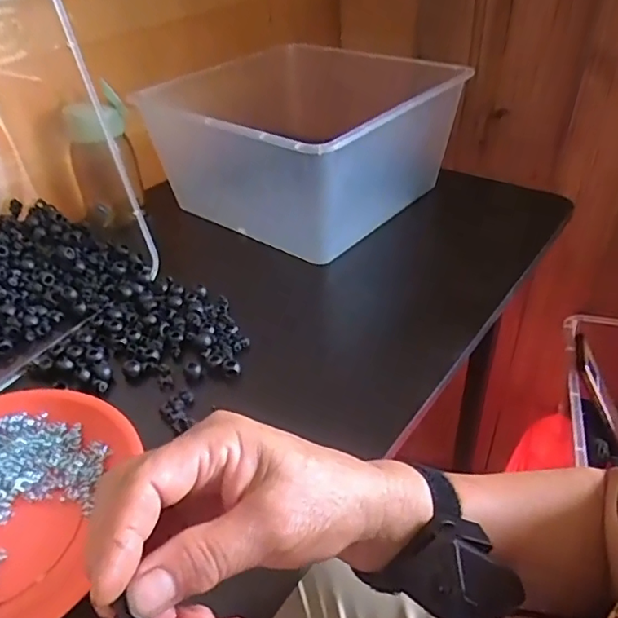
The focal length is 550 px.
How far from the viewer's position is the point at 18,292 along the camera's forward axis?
1.715 ft

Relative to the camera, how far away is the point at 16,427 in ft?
1.34

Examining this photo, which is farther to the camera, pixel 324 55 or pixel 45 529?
pixel 324 55

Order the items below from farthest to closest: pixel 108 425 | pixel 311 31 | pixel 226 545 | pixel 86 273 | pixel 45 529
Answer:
1. pixel 311 31
2. pixel 86 273
3. pixel 108 425
4. pixel 45 529
5. pixel 226 545

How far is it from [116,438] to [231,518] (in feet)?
0.66

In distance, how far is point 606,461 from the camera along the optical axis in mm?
668

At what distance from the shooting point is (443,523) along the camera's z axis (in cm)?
26.6

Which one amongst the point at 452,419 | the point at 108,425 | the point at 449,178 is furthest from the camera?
the point at 452,419

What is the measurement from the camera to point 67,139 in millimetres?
623

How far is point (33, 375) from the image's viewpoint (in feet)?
1.57

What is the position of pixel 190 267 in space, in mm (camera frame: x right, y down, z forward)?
(-157, -54, 729)

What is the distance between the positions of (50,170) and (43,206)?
0.227 feet

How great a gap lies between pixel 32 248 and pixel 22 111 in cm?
15.5

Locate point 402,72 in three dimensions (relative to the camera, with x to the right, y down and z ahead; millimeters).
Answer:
(116, -295, 687)

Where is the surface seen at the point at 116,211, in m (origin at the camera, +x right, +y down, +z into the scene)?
(-0.235, -0.119, 0.672)

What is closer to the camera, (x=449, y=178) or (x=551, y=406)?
(x=449, y=178)

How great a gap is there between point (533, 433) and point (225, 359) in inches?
21.29

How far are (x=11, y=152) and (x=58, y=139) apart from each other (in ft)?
0.22

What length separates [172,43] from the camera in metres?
0.73

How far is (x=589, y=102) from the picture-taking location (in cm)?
70.6

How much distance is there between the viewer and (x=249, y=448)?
0.770 ft

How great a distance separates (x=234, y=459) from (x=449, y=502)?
4.80 inches

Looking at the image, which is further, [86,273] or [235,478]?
[86,273]
